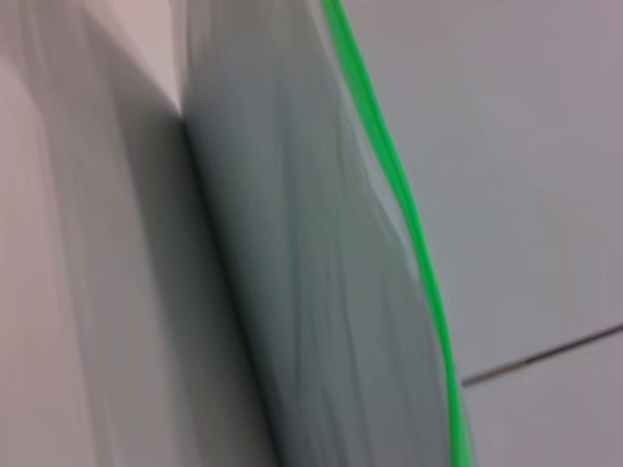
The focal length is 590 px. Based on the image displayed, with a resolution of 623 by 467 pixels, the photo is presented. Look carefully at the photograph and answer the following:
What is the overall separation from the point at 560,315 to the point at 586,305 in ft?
0.061

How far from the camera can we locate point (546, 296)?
1.243 feet

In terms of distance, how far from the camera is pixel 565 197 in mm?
400

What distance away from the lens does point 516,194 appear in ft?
1.329

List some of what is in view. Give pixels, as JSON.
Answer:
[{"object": "zipper", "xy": [413, 233]}]

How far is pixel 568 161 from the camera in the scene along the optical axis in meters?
0.408

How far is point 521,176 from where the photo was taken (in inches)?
16.07

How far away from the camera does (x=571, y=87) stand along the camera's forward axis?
0.421 m

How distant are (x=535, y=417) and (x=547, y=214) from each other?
132 millimetres

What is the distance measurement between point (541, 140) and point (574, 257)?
0.086m

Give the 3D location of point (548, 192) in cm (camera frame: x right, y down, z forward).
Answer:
(15.6, -2.9, 40.3)

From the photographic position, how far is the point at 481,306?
38.3 centimetres

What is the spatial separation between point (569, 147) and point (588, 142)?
13 mm

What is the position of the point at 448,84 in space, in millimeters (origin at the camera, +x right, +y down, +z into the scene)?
(94, -109, 427)

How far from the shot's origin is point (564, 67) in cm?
42.4
